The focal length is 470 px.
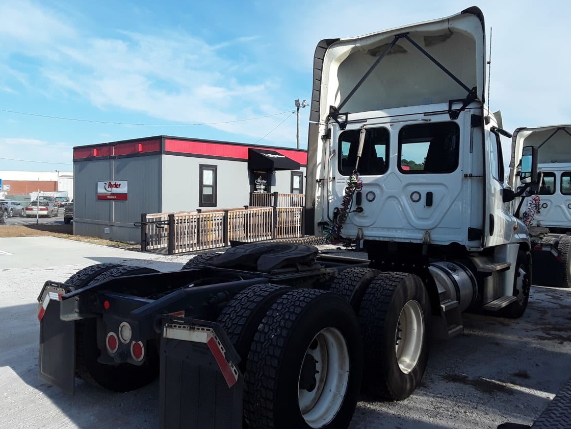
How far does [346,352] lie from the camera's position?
3.29 metres

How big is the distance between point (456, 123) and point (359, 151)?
1.14 meters

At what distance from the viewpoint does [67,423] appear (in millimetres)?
3471

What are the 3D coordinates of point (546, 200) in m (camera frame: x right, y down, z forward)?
(6.28, -0.34, 11.21)

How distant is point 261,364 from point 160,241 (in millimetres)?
12234

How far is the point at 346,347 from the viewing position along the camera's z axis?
3.29 m

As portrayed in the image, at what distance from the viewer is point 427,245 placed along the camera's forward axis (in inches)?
215

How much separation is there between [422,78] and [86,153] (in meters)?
17.5

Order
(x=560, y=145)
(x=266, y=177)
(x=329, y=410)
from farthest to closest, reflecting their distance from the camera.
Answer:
1. (x=266, y=177)
2. (x=560, y=145)
3. (x=329, y=410)

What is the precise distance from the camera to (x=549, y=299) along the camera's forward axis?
28.1ft

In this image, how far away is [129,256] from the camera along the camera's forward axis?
12.9 meters

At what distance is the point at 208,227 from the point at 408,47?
964 centimetres

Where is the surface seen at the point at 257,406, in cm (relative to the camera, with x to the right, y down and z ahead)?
(-16, 108, 264)

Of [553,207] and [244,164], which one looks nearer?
[553,207]

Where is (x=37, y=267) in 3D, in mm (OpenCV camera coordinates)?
(-5718, 1219, 10839)

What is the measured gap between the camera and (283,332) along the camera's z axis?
109 inches

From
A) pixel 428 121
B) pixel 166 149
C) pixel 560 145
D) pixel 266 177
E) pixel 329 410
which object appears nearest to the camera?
pixel 329 410

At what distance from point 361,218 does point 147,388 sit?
122 inches

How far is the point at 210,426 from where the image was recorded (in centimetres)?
254

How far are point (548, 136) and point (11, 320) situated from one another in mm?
11423

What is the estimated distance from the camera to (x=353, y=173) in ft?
18.9

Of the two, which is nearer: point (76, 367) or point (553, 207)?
point (76, 367)
